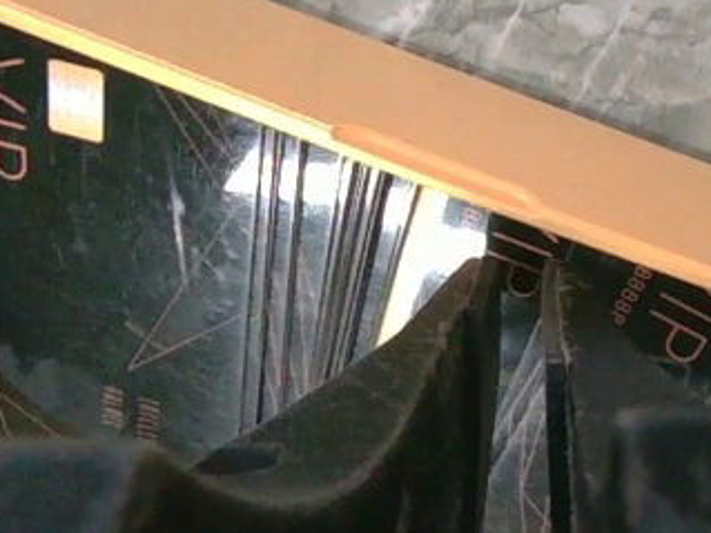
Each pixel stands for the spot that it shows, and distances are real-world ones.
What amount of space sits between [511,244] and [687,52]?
0.039m

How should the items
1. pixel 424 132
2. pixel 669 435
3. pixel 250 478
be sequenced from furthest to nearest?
pixel 424 132 → pixel 250 478 → pixel 669 435

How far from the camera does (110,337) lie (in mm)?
162

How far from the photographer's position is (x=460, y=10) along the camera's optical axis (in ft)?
0.474

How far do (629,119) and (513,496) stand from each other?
6.7 centimetres

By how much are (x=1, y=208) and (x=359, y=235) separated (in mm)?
55

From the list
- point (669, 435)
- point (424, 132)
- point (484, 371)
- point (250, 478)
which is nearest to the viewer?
point (669, 435)

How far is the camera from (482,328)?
13.5 cm

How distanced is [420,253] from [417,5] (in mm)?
38

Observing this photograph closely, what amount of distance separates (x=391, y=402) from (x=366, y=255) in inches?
1.95

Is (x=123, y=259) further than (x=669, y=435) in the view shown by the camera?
Yes

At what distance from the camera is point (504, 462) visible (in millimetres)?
163

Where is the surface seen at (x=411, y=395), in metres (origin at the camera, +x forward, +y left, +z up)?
(0.096, -0.006, -0.012)

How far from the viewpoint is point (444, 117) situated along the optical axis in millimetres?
121

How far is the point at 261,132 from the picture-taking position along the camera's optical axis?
0.446ft

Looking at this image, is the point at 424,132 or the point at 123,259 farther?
the point at 123,259

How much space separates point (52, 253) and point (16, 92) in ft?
0.083

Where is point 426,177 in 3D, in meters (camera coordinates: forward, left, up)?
(0.108, -0.008, 0.010)

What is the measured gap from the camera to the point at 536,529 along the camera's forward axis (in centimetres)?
17.0

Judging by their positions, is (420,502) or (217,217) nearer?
(420,502)

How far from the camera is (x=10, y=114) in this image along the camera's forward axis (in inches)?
5.83

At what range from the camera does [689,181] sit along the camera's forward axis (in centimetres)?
12.4

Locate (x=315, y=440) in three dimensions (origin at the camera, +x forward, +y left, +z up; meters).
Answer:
(0.087, 0.003, -0.015)
